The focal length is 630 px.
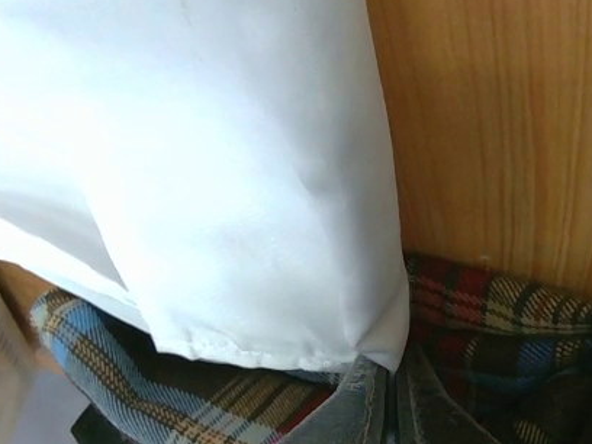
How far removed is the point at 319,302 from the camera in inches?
5.00

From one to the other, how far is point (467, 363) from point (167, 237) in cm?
6.8

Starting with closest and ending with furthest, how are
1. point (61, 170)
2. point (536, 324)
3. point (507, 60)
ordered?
point (507, 60) < point (536, 324) < point (61, 170)

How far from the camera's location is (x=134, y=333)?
0.177 m

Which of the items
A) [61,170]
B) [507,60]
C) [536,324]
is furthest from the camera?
[61,170]

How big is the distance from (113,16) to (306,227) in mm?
45

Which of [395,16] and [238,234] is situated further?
[238,234]

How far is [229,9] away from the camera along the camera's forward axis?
9.5cm

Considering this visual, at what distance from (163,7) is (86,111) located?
3.0 cm

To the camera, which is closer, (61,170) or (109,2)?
(109,2)

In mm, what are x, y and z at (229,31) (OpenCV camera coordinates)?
(-9, -28, 97)

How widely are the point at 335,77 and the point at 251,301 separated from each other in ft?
0.178

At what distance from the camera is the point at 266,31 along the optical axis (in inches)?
3.74

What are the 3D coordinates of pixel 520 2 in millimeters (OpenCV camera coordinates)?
(31, -30, 84)

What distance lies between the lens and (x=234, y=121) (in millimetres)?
107

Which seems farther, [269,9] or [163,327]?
[163,327]

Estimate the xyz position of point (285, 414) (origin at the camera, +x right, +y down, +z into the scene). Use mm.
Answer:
(-2, 48, 155)

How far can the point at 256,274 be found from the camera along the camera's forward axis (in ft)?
0.421

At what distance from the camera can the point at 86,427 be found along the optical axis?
10.08 inches

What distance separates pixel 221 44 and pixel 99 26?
0.073ft

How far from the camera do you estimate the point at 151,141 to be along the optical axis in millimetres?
118

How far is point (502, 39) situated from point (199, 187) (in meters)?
0.060

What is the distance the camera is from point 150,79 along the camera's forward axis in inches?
4.33
